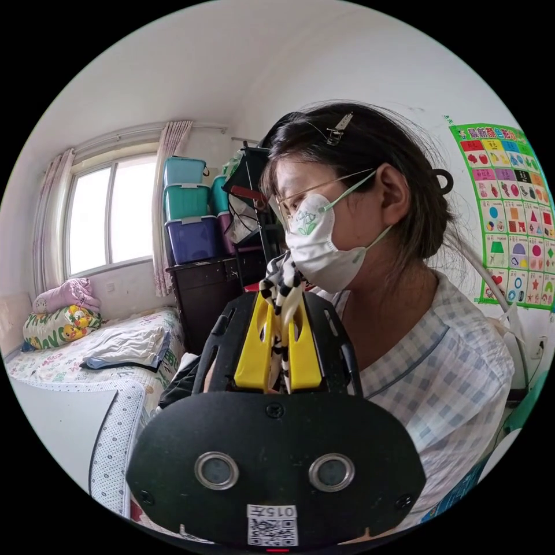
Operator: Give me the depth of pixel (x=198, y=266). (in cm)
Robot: 183.6
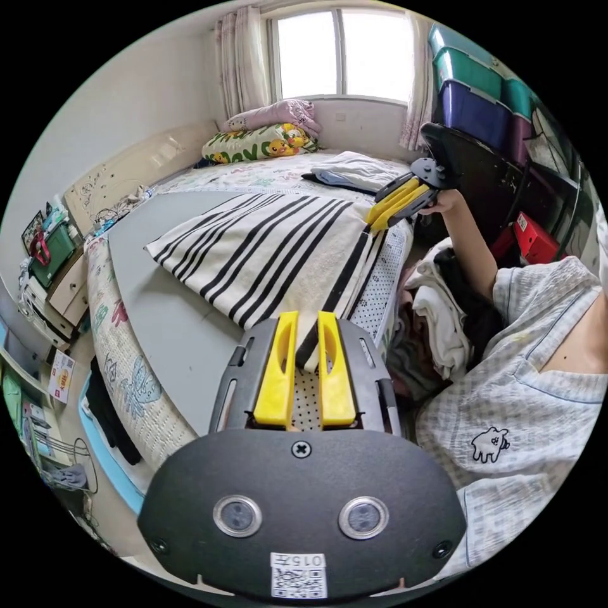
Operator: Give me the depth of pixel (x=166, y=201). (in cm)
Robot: 104.0
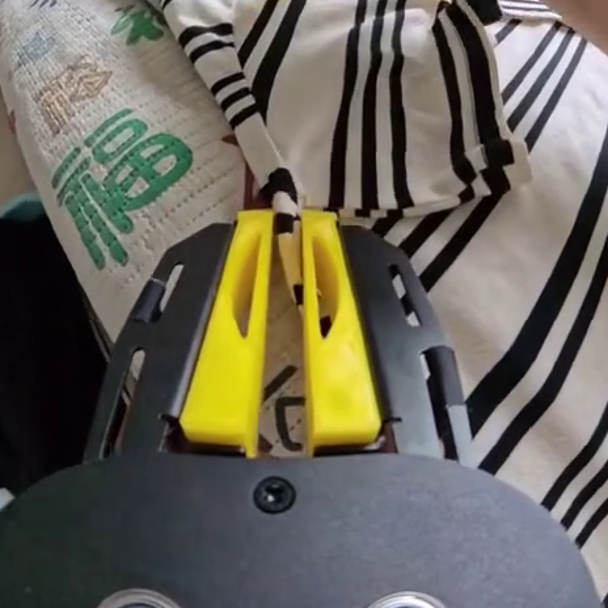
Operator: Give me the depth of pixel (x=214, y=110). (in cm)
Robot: 31.1
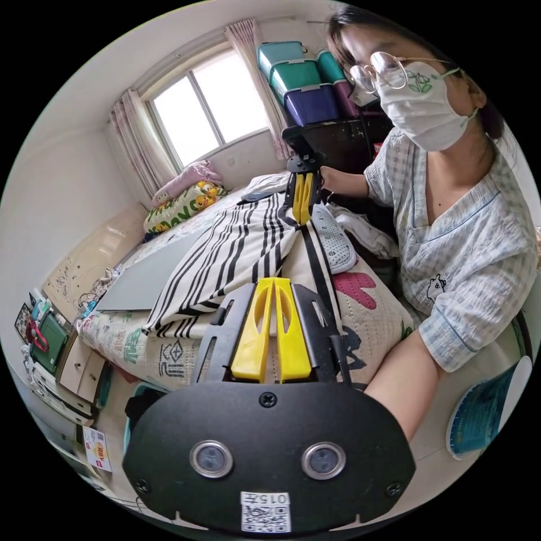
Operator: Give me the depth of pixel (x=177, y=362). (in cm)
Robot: 30.5
